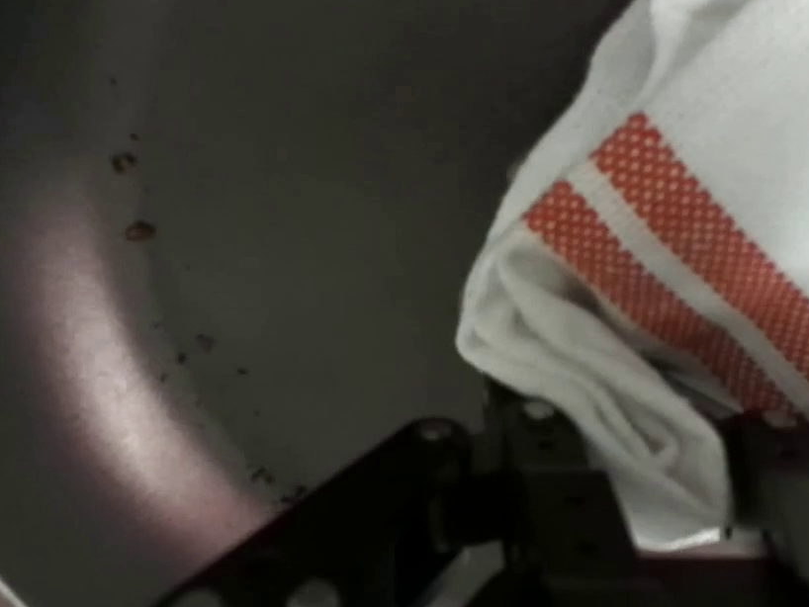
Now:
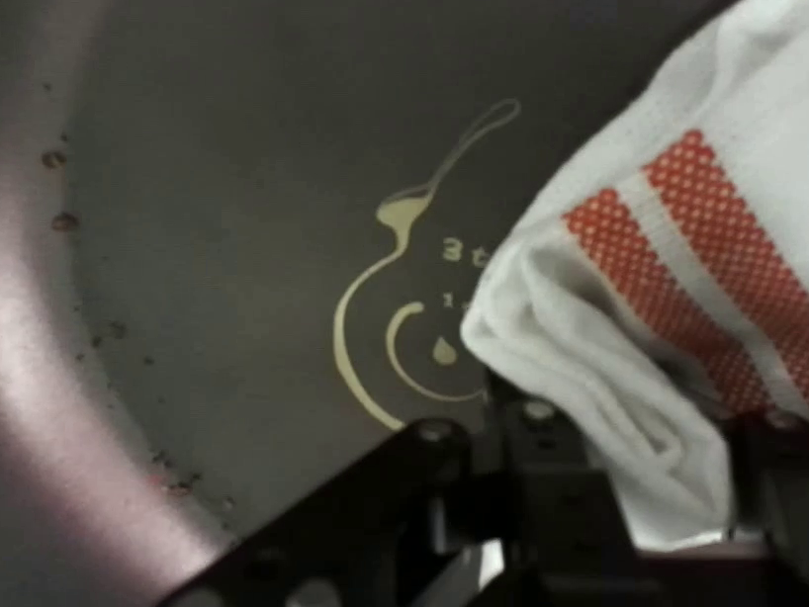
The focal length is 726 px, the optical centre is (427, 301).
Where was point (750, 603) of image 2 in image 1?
on the gripper
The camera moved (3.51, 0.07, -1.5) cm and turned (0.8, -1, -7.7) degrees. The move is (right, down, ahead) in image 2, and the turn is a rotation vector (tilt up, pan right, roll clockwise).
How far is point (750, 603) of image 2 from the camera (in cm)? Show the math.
In image 1: it moves with the camera, so can't triangulate
Estimated depth ≈ 8.9 cm
